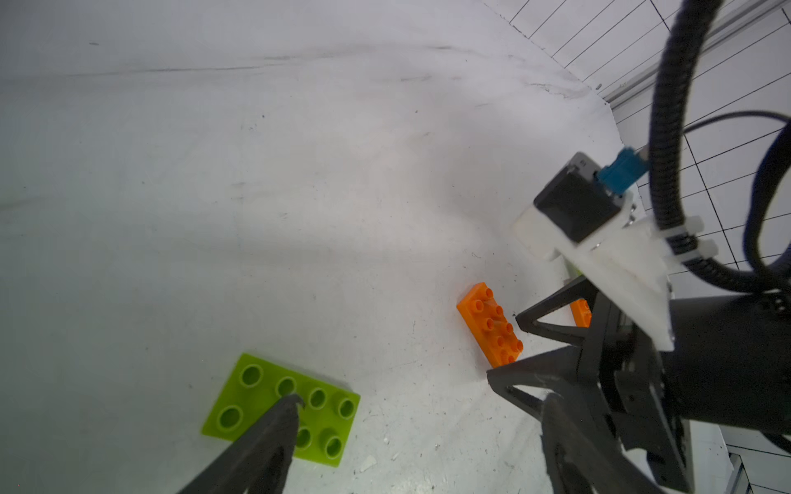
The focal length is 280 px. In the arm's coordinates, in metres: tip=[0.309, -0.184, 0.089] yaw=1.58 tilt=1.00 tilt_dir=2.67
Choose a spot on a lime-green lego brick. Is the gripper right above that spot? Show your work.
Lime-green lego brick: pixel (243, 404)
Where the gripper would land: (335, 390)
Error right in the picture ≈ -0.041 m
Error up in the picture ≈ -0.003 m
Picture right, in the arm's axes = (cos(yaw), sin(yaw)) = (cos(1.58), sin(1.58)) = (-0.009, 1.000)
Picture up, in the arm's axes = (-sin(yaw), cos(yaw)) = (-1.000, -0.009)
Move = error right × picture right + error up × picture up = -0.041 × (-0.009, 1.000) + (-0.003) × (-1.000, -0.009) = (0.003, -0.041) m
Target = tip + move = (0.309, -0.184) + (0.003, -0.041) = (0.312, -0.225) m
Distance to move = √(0.003² + (-0.041)²) = 0.041 m
Lined up (within 0.02 m)? 0.041 ≥ 0.02, so no
